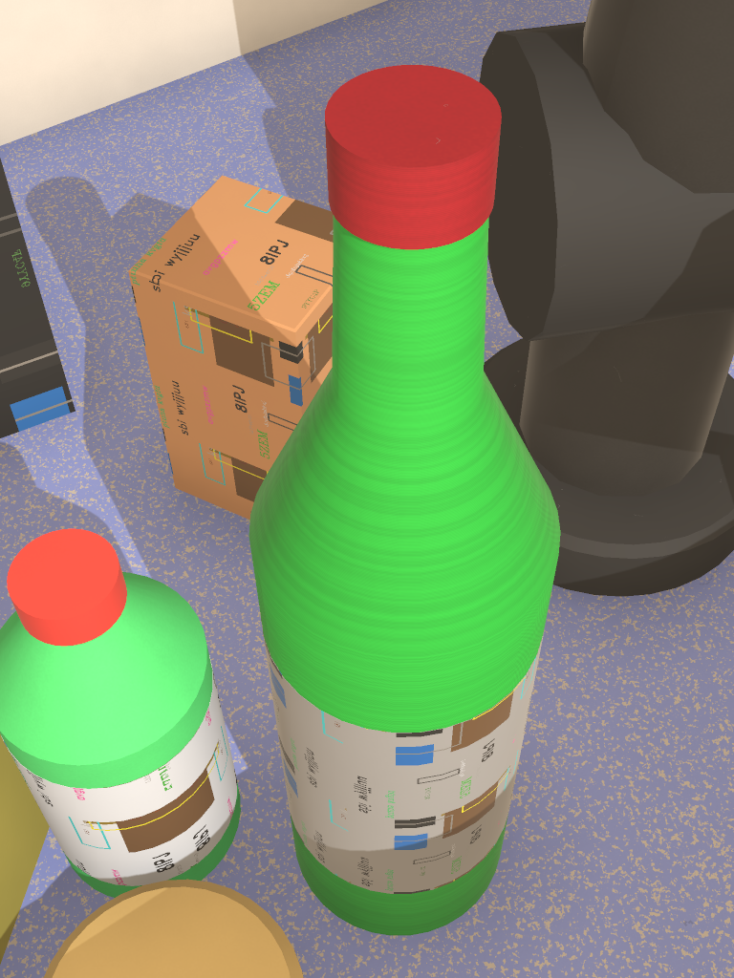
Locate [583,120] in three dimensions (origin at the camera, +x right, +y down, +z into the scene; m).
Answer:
(0.065, -0.110, 0.357)

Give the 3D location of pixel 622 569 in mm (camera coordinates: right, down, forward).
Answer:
(103, 32, 481)

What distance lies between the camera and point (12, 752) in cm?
35.2

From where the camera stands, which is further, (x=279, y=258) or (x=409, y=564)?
(x=279, y=258)

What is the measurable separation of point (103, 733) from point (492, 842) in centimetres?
13.4

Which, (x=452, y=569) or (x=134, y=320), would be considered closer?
(x=452, y=569)

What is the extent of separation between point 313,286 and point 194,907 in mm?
217

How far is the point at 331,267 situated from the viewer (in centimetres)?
43.8

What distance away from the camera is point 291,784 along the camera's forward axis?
0.365 m

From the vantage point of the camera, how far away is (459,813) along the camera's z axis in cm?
34.2

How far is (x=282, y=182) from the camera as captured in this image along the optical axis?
0.679 meters

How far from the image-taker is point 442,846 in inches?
14.07

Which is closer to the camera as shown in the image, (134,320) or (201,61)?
(134,320)

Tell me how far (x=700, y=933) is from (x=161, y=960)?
7.22 inches

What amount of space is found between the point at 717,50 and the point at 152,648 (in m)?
0.225

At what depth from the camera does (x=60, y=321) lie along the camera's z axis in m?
0.610

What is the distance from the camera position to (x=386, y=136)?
19.9cm
